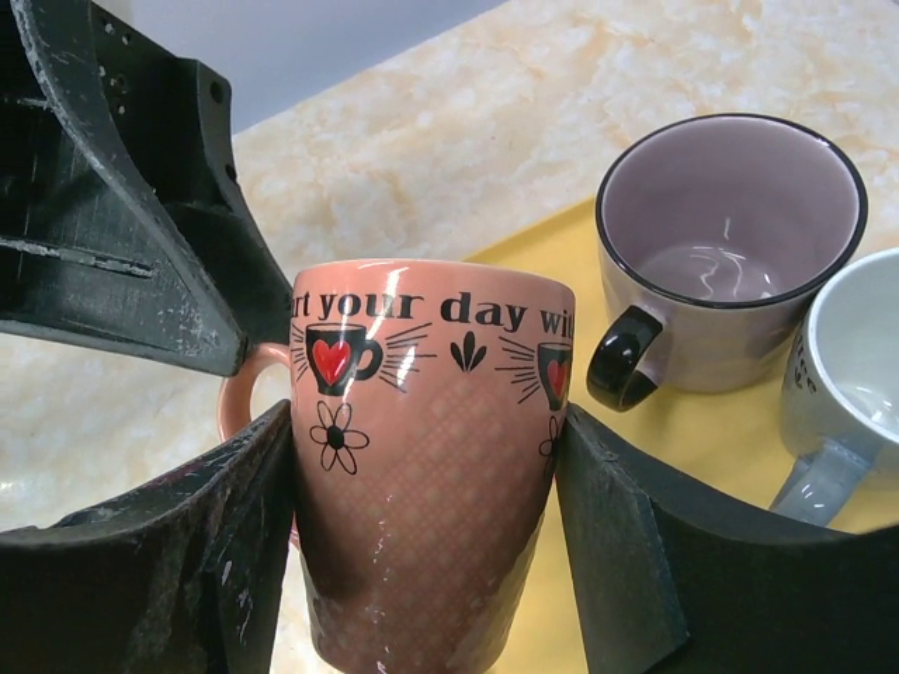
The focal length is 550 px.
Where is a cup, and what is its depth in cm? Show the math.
Position in the image: (728, 214)
Edges: (722, 390), (735, 114)
Span in the image = √((735 - 722)² + (390 - 114)²) = 276 px
True span ≈ 11.3 cm
Depth = focal length · true span / span in the image = 550 · 11.3 / 276 = 22.5 cm
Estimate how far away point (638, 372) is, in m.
0.244
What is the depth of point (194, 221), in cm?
19.7
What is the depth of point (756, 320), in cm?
18.4
